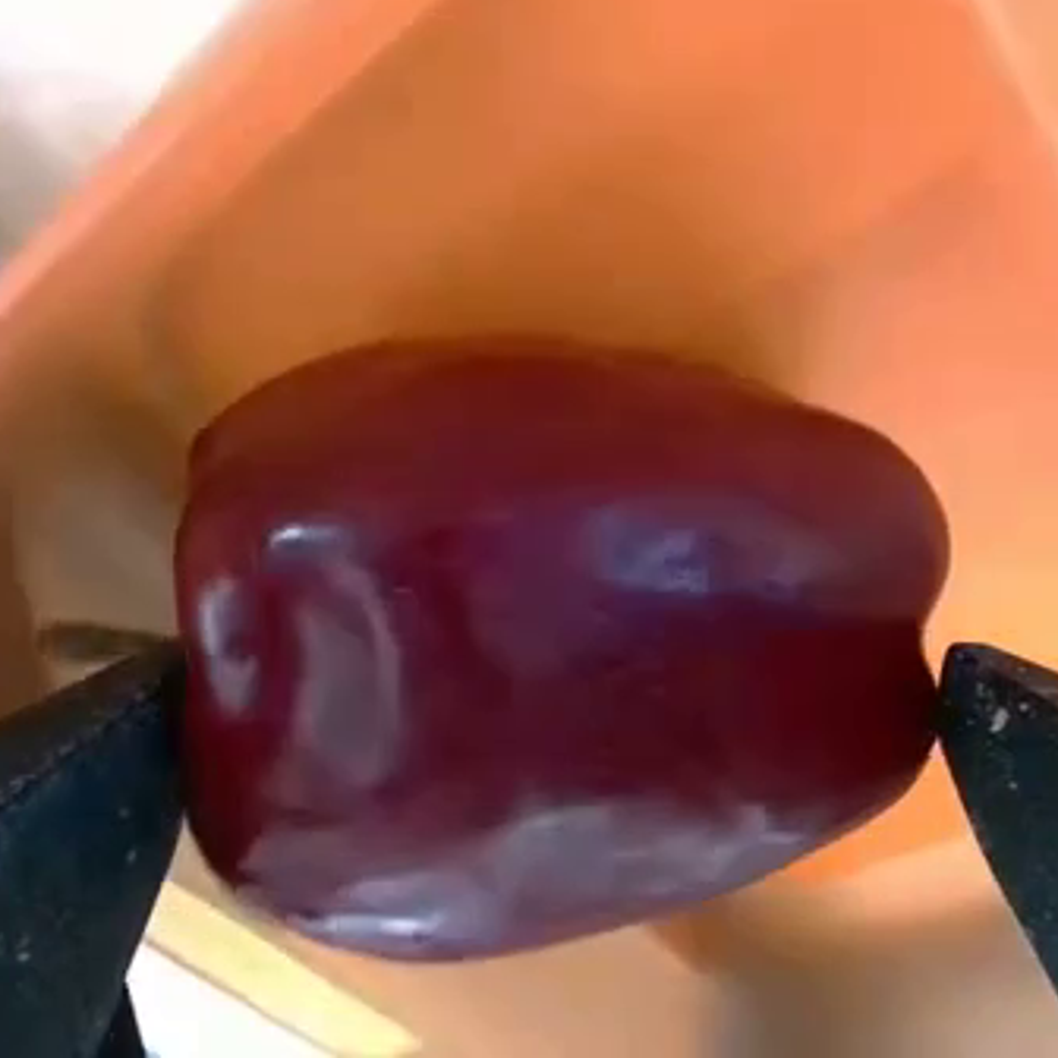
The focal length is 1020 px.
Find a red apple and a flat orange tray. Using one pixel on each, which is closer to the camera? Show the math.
Red apple: at (558, 634), depth ~ 9.3 cm
Flat orange tray: at (968, 212), depth ~ 12.7 cm
Comparison: 9.3 < 12.7
Answer: red apple
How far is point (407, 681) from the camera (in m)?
0.09
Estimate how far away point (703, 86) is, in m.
0.12
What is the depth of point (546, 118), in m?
0.12
